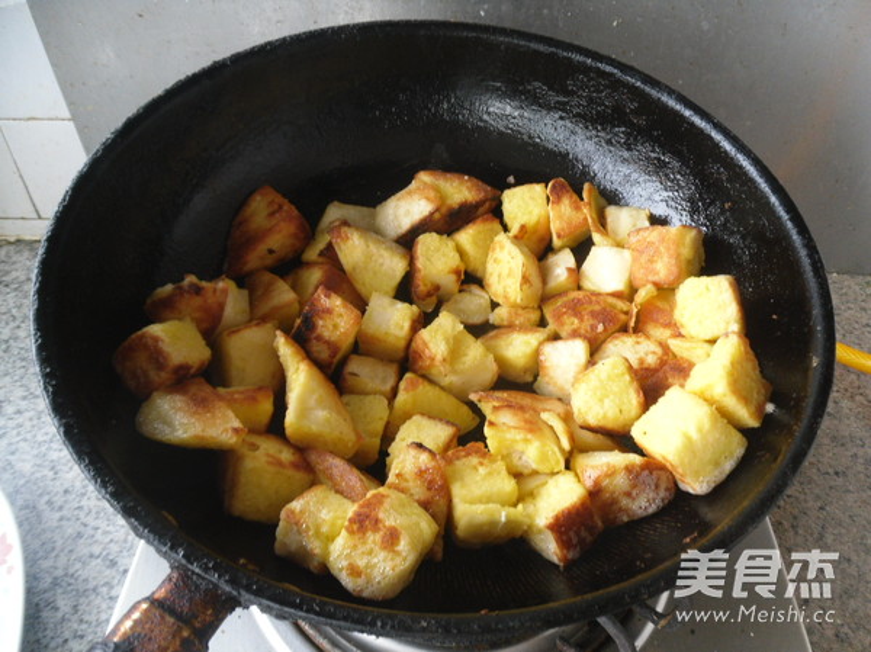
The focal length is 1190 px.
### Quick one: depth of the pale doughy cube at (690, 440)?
Approximately 39.7 cm.

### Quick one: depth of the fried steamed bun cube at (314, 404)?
Approximately 40.7 cm.

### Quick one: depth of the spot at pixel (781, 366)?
Approximately 41.9 cm.

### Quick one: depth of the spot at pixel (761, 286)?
Approximately 43.9 cm.

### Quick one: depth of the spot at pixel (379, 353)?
Approximately 44.8 cm.

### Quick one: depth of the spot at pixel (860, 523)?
Approximately 49.8 cm.

